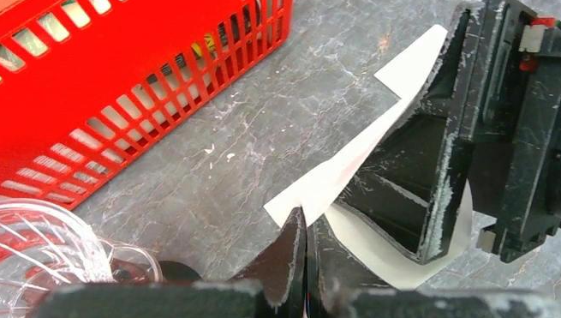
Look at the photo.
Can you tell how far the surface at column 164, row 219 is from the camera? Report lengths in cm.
Somewhere near 39.0 cm.
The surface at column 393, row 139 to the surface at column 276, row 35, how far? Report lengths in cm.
Estimated: 29.4 cm.
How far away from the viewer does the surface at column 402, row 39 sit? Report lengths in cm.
Roughly 44.8 cm from the viewpoint.
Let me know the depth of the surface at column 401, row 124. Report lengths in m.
0.154 m from the camera.
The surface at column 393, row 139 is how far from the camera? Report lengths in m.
It's about 0.162 m away.
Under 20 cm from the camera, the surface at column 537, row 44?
Yep.
